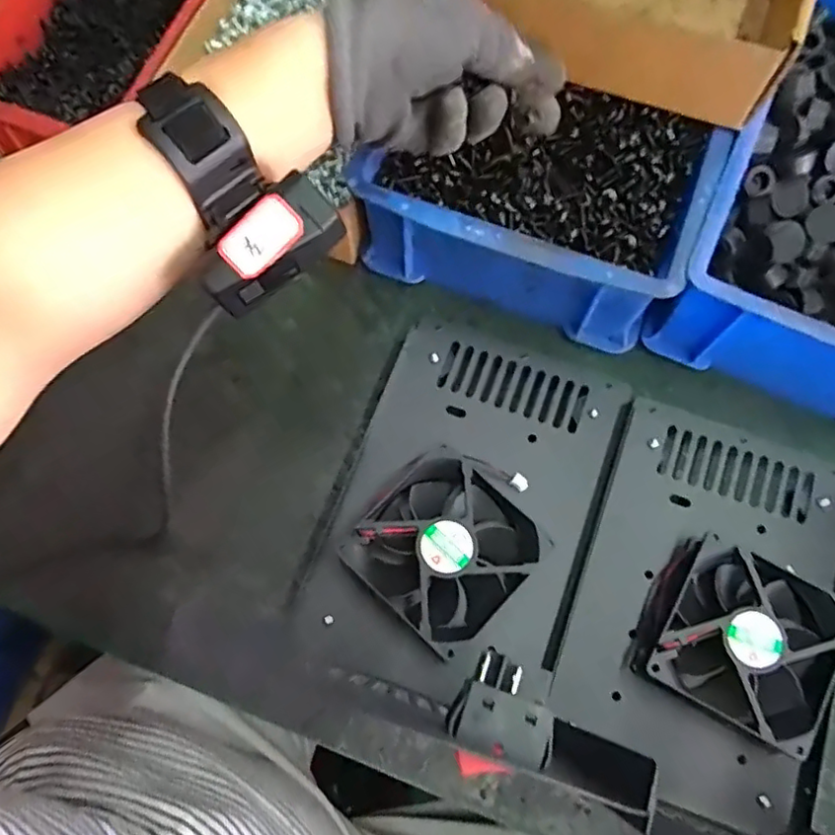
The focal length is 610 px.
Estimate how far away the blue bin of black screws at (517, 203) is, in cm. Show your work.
Opposite edges: (345, 166), (683, 284)
True size ≈ 23.4 cm
Size in pixels = √((683 − 345)² + (284 − 166)²) = 358 px
Depth = focal length × true size / size in pixels = 610 × 23.4 / 358 = 39.9 cm
